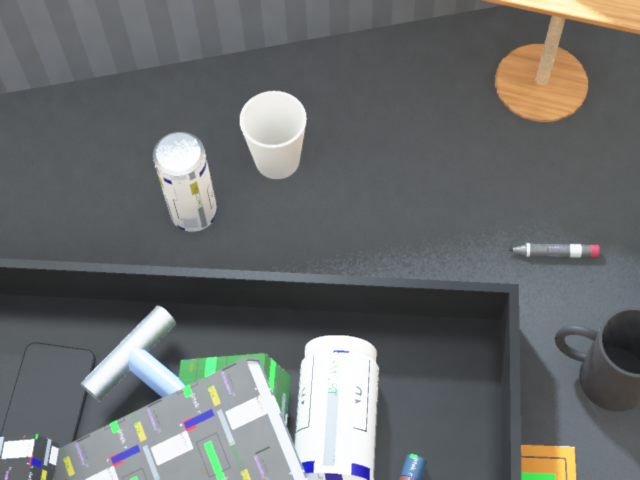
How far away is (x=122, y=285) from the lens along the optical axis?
120.2cm

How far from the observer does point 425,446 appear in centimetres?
115.8

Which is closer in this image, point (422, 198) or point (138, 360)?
point (138, 360)

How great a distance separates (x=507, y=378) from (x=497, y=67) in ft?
1.374

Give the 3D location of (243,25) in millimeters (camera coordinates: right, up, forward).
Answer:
(-90, 253, 1345)

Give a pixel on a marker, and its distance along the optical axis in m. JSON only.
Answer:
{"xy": [558, 250], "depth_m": 1.244}

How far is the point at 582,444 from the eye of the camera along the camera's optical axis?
1160 millimetres

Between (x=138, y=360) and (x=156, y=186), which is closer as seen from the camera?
(x=138, y=360)

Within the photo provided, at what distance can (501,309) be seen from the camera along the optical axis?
1.193m

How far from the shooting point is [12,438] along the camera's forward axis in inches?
41.81

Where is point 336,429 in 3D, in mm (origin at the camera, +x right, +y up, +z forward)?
(16, -181, 1087)

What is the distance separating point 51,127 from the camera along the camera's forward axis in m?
1.346

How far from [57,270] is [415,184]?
41.1 cm

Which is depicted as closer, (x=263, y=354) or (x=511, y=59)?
(x=263, y=354)

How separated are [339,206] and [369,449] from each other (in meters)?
0.309

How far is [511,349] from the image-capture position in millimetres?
1126

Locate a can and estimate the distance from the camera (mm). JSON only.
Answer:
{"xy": [185, 181], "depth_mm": 1174}

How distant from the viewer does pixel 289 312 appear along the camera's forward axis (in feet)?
4.027

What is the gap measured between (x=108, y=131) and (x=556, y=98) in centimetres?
52.8
